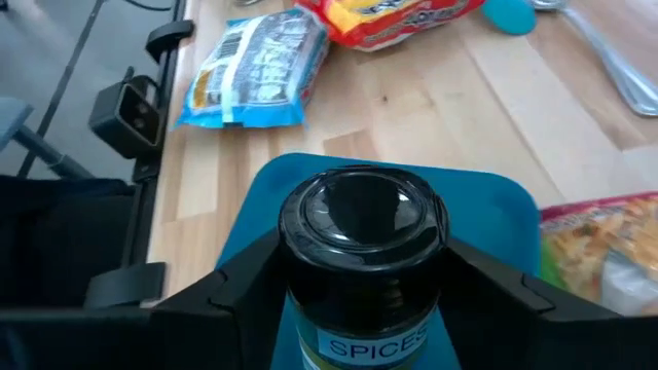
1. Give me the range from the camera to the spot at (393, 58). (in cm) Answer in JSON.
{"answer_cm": 29.2}
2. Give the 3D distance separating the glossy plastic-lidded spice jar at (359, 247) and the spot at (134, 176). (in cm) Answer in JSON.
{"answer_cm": 27.1}
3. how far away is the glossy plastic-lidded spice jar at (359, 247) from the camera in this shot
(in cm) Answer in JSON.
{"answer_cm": 7.7}
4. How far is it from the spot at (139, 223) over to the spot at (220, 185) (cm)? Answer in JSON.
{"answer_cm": 7.1}
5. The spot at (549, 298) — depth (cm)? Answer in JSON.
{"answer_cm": 6.3}
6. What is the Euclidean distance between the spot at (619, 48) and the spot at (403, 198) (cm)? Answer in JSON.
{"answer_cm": 26.5}
